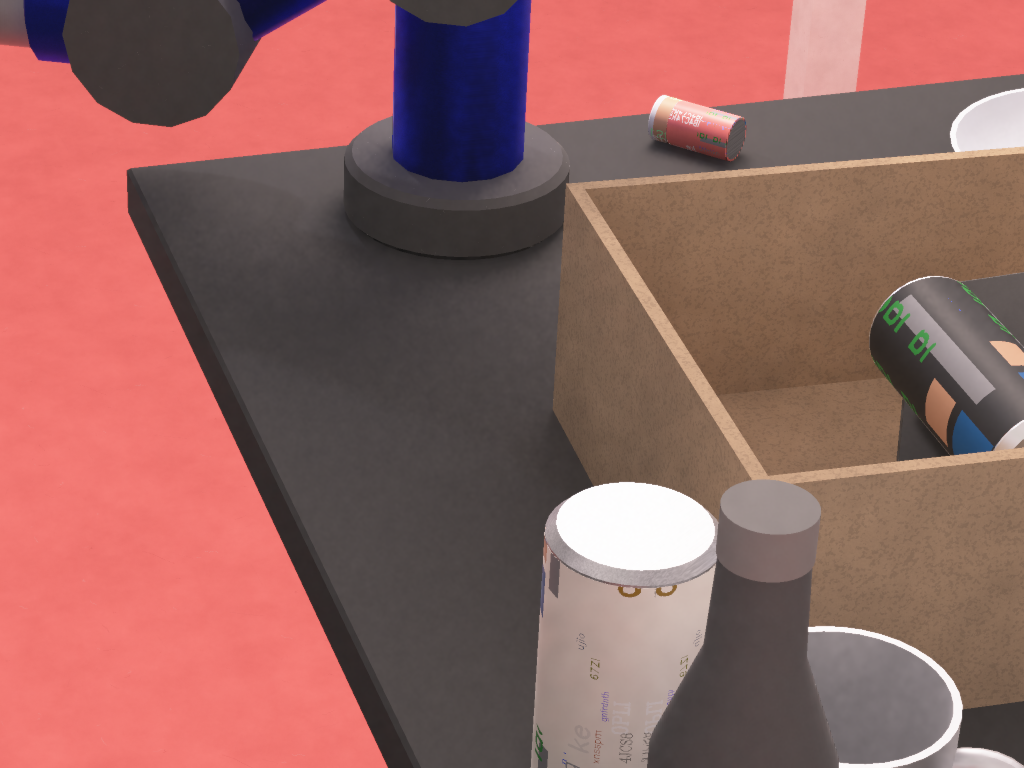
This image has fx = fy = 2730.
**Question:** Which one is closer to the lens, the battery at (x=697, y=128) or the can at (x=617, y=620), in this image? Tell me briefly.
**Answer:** The can, I think.

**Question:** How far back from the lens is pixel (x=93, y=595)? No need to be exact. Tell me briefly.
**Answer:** Maybe 8 ft.

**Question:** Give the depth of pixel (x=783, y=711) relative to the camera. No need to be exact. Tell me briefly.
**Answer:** It's roughly 3 ft from the lens.

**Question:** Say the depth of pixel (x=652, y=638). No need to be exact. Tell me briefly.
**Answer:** The depth is 3 ft.

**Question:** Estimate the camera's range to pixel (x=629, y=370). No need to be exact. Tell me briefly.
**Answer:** It's 4 ft away.

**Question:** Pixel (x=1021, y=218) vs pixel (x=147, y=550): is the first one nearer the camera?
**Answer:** Yes

